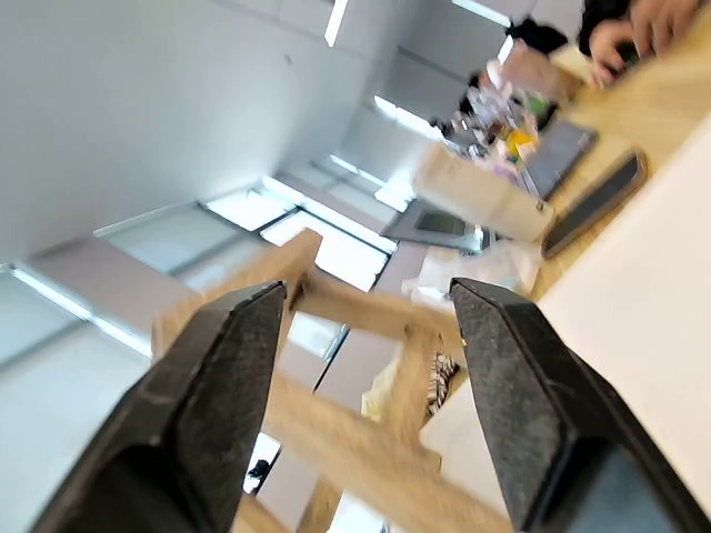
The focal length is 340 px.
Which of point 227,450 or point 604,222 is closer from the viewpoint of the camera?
point 227,450

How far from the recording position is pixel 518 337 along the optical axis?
0.065 meters

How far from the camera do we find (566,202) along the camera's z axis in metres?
0.472

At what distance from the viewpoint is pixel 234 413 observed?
0.223 ft

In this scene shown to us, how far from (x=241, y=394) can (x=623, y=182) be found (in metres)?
0.438

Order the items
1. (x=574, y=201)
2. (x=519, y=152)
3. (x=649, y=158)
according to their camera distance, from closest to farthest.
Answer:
(x=649, y=158)
(x=574, y=201)
(x=519, y=152)

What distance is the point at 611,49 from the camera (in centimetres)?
48.9

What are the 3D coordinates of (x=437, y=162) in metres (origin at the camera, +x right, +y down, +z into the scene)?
(0.109, -0.169, 0.492)

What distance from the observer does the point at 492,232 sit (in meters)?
0.536

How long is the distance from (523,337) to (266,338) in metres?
0.060

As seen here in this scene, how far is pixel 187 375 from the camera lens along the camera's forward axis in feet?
0.187

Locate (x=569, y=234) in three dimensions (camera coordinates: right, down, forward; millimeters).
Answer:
(251, -53, 411)

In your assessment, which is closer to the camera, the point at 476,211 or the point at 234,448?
the point at 234,448

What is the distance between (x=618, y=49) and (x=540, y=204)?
252 mm

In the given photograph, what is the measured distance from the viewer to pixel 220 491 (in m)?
0.063

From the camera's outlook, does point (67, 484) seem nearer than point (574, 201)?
Yes

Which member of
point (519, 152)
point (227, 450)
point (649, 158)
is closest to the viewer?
point (227, 450)

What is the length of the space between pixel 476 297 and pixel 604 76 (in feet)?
2.149

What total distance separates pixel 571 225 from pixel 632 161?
89 mm

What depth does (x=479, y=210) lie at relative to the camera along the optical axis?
0.506 meters

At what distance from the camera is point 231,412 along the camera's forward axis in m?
0.066

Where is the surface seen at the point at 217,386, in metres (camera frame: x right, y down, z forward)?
(-0.027, 0.020, 0.062)

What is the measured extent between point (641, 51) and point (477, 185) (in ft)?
0.905
